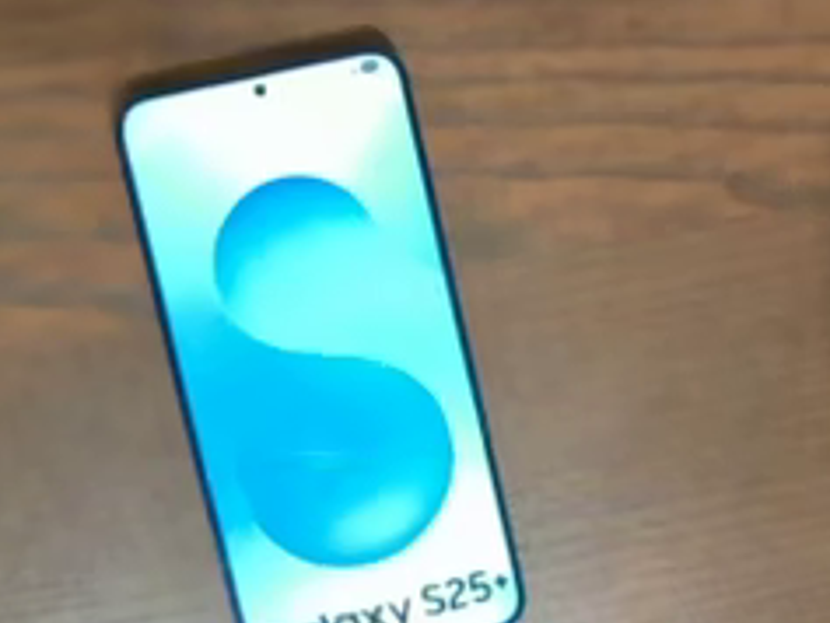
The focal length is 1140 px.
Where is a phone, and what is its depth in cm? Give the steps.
Pixel: (274, 159)
Opposite edges: (180, 391), (459, 326)
Size in pixels = √((459 − 180)² + (391 − 326)²) = 286 px
Real size ≈ 7.4 cm
Depth = focal length × real size ÷ size in pixels = 1140 × 7.4 ÷ 286 = 29.5 cm
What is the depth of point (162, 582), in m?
0.297
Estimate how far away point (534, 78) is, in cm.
31.0
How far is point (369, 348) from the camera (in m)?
0.296
